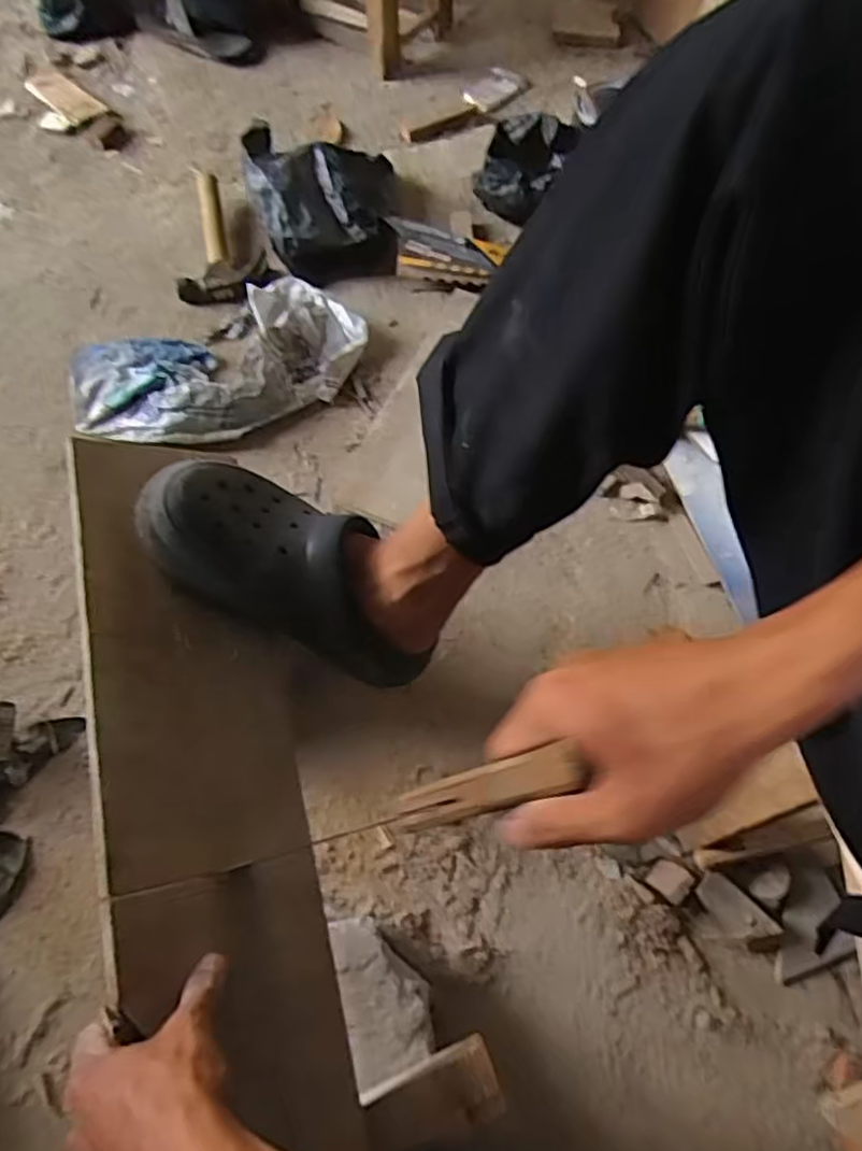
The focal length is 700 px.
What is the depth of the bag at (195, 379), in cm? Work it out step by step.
Opposite edges: (75, 430), (365, 321)
Real size ~ 38.5 cm
Apparent size = sqrt((365 - 75)**2 + (430 - 321)**2) = 310 px
Distance = focal length * real size / apparent size = 700 * 38.5 / 310 = 86.9 cm
